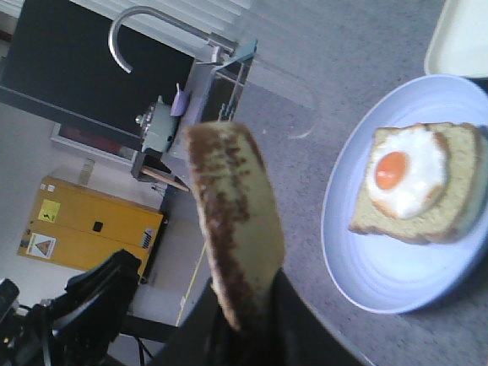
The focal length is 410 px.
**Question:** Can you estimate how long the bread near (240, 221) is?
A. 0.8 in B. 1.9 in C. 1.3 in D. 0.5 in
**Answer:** B

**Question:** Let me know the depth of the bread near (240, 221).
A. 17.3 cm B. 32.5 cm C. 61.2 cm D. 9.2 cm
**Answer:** D

